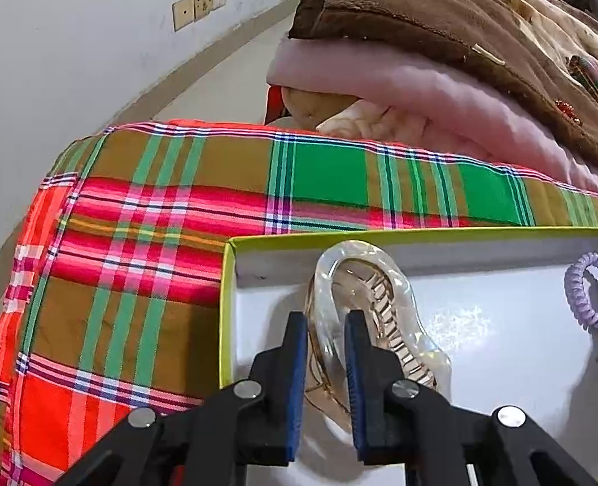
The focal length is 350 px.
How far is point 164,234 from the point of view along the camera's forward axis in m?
0.17

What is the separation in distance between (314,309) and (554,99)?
478 mm

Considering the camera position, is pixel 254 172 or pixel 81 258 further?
pixel 254 172

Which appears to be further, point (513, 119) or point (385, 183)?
point (513, 119)

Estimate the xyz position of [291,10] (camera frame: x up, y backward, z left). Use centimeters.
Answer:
(106.4, -134.1, 5.2)

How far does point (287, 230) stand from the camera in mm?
183

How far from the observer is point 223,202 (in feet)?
0.61

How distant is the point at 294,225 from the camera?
18.5 cm

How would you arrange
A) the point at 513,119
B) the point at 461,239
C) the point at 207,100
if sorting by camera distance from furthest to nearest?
1. the point at 207,100
2. the point at 513,119
3. the point at 461,239

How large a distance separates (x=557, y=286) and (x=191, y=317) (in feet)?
0.71

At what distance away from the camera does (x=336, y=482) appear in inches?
4.79

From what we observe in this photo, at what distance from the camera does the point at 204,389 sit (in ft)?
0.45

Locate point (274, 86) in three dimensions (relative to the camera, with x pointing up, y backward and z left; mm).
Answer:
(209, -432, 35)

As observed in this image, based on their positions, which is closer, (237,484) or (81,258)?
(237,484)

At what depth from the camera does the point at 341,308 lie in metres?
0.14

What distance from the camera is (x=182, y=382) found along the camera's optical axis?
138mm

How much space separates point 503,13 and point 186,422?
25.10 inches

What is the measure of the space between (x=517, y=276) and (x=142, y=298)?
207 mm

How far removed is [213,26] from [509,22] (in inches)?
36.39

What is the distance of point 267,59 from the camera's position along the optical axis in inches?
45.16

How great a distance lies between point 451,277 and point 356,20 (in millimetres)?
289

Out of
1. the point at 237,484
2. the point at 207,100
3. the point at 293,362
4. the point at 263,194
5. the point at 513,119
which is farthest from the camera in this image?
the point at 207,100

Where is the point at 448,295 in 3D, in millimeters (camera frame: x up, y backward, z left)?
(-28, -169, -78)
